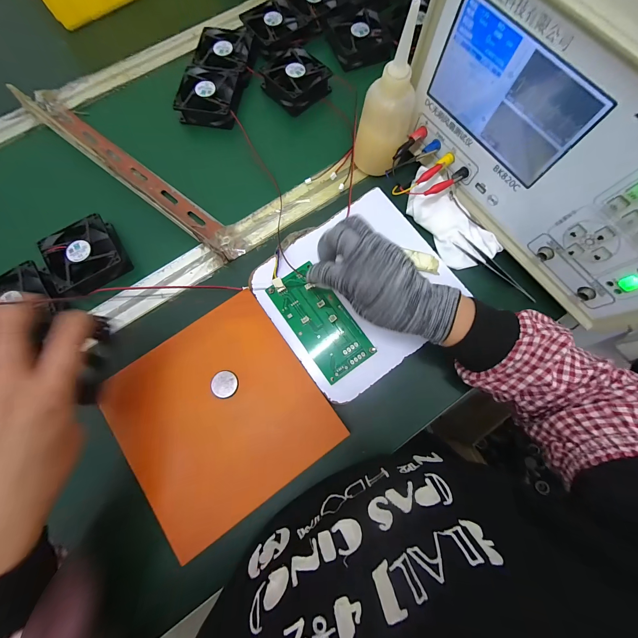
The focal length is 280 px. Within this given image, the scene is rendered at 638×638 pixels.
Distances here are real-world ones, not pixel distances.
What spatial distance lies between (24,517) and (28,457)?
0.126 ft

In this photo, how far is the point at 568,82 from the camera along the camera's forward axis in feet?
0.725

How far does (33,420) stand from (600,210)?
18.73 inches

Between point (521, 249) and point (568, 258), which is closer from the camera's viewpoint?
point (568, 258)

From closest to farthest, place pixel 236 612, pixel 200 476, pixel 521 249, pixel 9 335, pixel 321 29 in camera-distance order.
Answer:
1. pixel 9 335
2. pixel 236 612
3. pixel 200 476
4. pixel 521 249
5. pixel 321 29

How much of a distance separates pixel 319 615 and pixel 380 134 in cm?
44.7

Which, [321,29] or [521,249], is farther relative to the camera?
[321,29]

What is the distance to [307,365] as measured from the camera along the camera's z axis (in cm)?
31.3

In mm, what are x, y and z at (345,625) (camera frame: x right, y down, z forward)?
(17, 199, 181)

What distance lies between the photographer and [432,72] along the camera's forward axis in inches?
11.86

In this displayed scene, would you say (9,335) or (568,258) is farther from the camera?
(568,258)

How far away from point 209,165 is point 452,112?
32.0 cm

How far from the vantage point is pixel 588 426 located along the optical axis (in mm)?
239

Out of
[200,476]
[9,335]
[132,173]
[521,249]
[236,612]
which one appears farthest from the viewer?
[132,173]

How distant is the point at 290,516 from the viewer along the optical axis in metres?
0.272

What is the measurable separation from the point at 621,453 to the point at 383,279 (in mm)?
222

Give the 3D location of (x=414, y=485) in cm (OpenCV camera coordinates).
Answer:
(8.2, 14.3, 23.8)

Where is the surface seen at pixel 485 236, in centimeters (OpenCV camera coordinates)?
(20.9, -10.5, 35.1)

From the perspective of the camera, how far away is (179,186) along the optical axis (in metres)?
0.381

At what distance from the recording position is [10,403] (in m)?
0.184

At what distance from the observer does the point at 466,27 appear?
0.253 m

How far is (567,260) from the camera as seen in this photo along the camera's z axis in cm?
30.0

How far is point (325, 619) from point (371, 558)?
47 millimetres
